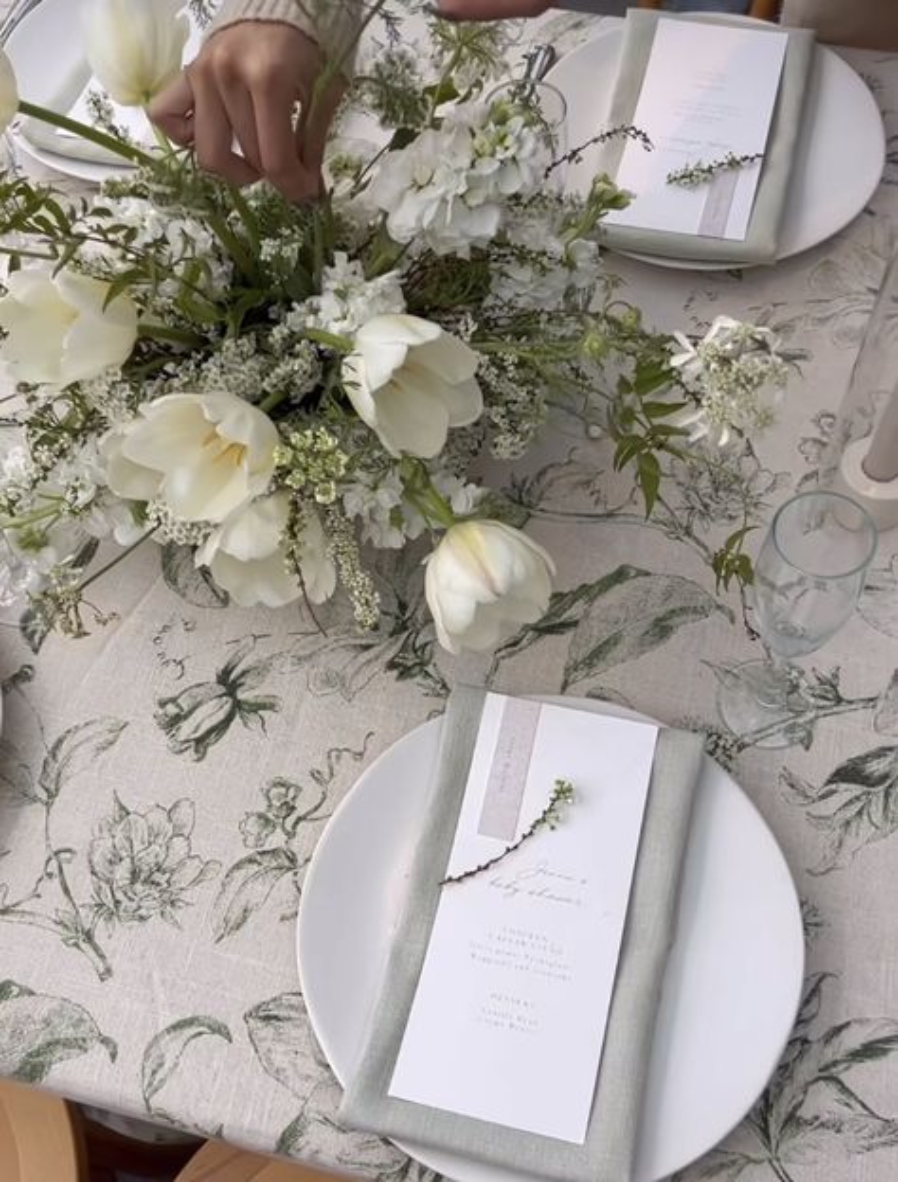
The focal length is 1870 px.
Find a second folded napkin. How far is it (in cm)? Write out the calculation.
Location: (772, 154)
Edge pixels: (698, 16), (726, 262)
Apparent size = sqrt((726 - 698)^2 + (262 - 16)^2) = 248 px
Real size ≈ 16.5 cm
Distance = focal length * real size / apparent size = 1870 * 16.5 / 248 = 124.4 cm
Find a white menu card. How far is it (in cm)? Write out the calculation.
Location: (529, 921)
Edge pixels: (487, 1118), (574, 709)
Apparent size = sqrt((574 - 487)^2 + (1118 - 709)^2) = 418 px
Real size ≈ 22.3 cm
Distance = focal length * real size / apparent size = 1870 * 22.3 / 418 = 99.8 cm
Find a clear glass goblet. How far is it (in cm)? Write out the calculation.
Location: (798, 605)
Edge pixels: (747, 735), (840, 493)
Apparent size = sqrt((840 - 747)^2 + (735 - 493)^2) = 259 px
Real size ≈ 14.7 cm
Distance = focal length * real size / apparent size = 1870 * 14.7 / 259 = 106.1 cm
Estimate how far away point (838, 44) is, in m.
1.347
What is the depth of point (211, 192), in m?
1.005
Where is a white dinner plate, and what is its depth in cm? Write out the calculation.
Location: (819, 143)
Edge pixels: (546, 78), (880, 173)
Apparent size = sqrt((880 - 546)^2 + (173 - 78)^2) = 347 px
Real size ≈ 23.6 cm
Distance = focal length * real size / apparent size = 1870 * 23.6 / 347 = 127.2 cm
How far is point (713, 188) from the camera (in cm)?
123.7
